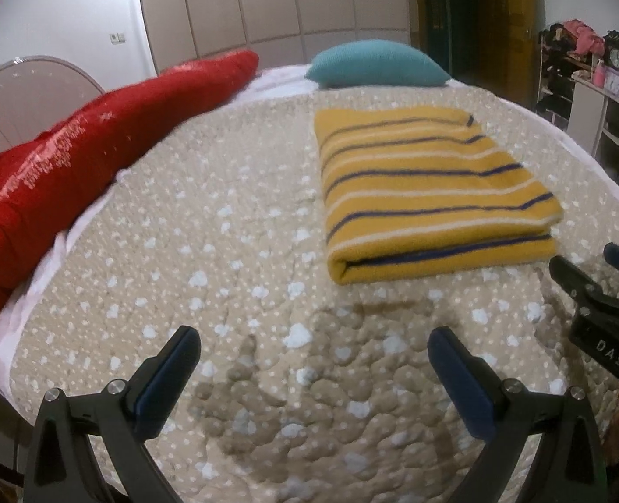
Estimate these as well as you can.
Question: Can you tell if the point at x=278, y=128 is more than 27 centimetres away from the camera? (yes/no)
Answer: yes

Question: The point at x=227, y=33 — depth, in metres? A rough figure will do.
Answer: 1.51

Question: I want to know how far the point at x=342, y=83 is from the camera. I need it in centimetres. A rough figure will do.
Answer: 67

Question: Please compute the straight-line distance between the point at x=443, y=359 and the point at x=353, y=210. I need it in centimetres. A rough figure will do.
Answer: 12

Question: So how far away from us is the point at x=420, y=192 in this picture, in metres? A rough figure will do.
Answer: 0.19

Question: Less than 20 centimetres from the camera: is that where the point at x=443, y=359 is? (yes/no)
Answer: yes

